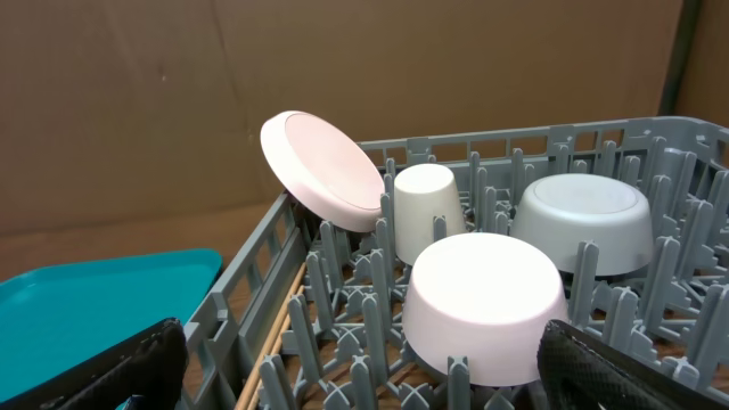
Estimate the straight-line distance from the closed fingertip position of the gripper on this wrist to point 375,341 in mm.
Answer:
173

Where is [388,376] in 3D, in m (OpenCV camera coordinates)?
(0.020, 0.127, 0.271)

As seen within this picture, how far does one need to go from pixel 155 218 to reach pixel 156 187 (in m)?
0.056

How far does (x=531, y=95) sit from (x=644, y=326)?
38.7cm

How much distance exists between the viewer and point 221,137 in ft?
1.943

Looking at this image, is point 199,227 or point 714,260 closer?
point 714,260

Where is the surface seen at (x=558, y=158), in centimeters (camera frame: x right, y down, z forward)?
(24.9, -5.6, 46.3)

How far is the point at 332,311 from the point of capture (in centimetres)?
32.8

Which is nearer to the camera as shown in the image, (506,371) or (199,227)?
(506,371)

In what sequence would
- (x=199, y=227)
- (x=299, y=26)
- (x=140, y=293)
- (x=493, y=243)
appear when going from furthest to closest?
(x=199, y=227) → (x=299, y=26) → (x=140, y=293) → (x=493, y=243)

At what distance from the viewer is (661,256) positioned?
27.4 cm

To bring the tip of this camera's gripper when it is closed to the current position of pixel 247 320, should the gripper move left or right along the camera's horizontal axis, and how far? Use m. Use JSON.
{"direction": "left", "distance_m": 0.089}

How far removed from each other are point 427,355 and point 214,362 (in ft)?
0.459

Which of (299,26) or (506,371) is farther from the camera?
(299,26)

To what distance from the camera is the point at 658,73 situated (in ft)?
1.830

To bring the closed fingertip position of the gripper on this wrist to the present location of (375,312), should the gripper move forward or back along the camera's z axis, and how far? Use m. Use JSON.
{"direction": "forward", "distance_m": 0.151}

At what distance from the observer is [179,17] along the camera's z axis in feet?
1.682

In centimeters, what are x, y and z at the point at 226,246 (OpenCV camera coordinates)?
(-19.0, 6.1, 52.0)

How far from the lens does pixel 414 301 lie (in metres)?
0.253

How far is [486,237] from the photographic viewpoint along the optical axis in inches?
11.24

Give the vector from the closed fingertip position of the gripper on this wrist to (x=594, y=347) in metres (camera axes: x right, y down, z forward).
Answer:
(0.048, -0.005, -0.020)

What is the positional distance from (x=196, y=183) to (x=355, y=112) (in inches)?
11.72

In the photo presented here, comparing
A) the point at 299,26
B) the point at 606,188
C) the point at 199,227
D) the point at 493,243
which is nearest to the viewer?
the point at 493,243

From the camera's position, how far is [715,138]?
406 mm

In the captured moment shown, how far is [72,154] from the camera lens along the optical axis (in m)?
0.601

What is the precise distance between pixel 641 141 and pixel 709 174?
0.078 m

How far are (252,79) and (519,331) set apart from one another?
500mm
